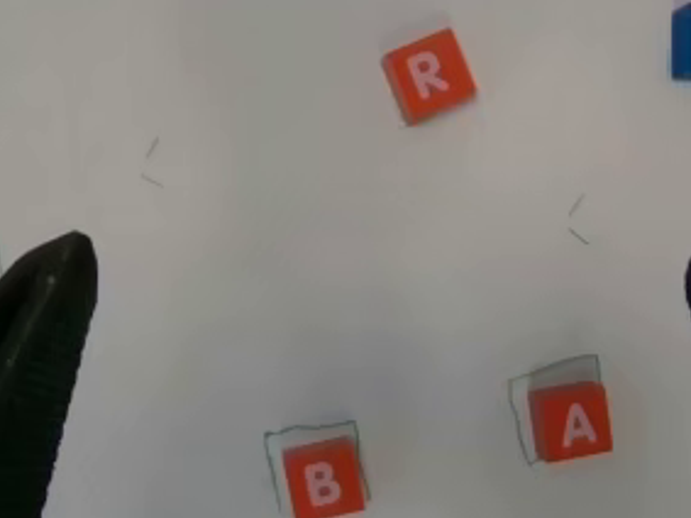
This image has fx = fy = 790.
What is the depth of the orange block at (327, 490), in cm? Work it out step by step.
Physical span ≈ 3.1 cm
Edges: (318, 444), (332, 516)
Span in the image = √((332 - 318)² + (516 - 444)²) = 73 px
Distance = focal length · physical span / span in the image = 790 · 3.1 / 73 = 33.5 cm
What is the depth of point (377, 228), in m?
0.340
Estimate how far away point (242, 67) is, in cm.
33.2
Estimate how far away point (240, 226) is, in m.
0.334
